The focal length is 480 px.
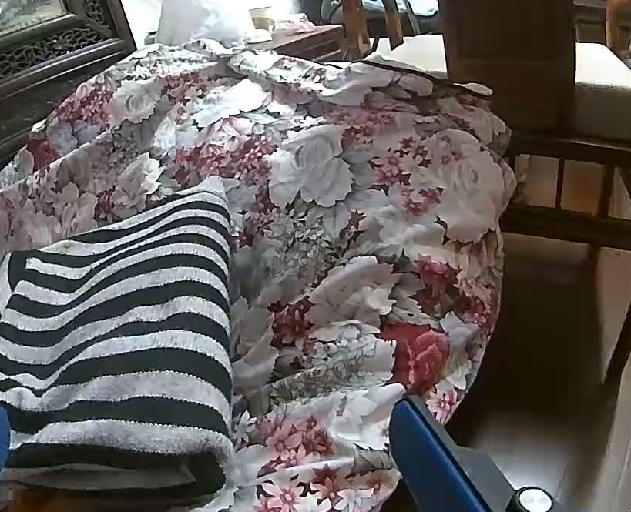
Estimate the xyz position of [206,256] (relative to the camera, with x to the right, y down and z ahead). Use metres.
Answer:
(-0.075, 0.000, 0.318)

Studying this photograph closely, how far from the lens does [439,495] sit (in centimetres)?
9.7

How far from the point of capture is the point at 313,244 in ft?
1.332

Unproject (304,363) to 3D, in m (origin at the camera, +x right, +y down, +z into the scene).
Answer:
(-0.007, 0.085, 0.369)

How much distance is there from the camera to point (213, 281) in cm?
30.1

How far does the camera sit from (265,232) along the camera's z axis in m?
0.437

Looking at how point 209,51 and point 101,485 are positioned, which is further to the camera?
point 209,51

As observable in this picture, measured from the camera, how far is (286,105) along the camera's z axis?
532 mm

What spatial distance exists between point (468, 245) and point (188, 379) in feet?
0.920

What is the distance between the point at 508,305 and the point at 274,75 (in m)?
0.686

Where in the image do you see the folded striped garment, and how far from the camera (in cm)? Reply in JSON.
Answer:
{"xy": [120, 346], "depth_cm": 24.7}

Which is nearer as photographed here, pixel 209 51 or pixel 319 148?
pixel 319 148

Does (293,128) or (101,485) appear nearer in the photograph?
(101,485)

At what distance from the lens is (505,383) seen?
778mm

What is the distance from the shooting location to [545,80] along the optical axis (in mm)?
572

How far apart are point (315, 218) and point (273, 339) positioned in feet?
0.374

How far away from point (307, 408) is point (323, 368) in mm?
33

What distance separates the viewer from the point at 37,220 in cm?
56.0
